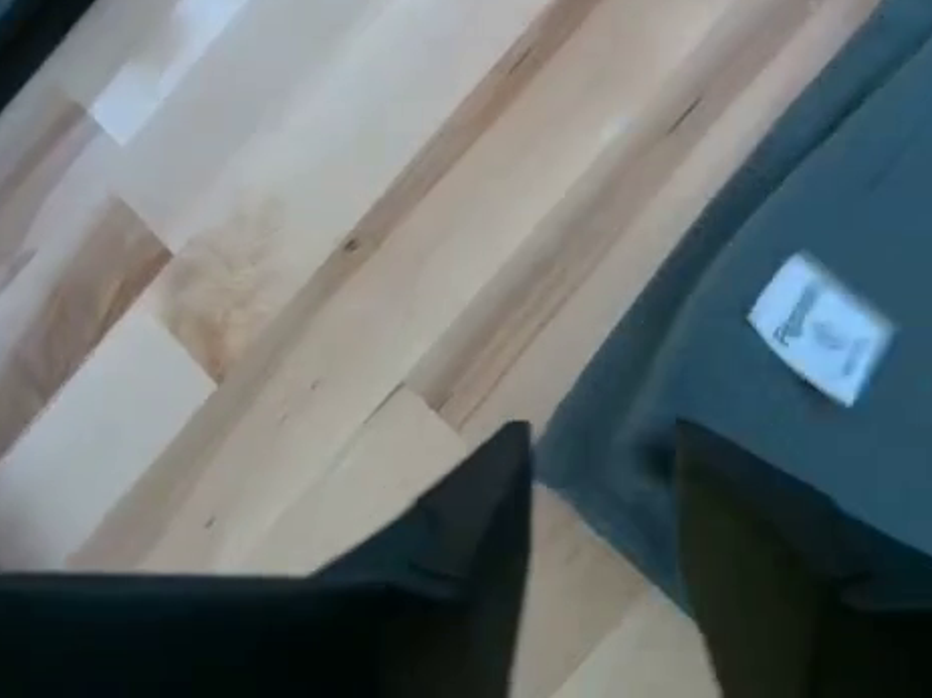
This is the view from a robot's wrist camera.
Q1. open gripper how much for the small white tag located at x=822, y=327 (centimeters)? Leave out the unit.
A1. 3.1

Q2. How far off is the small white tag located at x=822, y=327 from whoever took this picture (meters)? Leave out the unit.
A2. 0.155

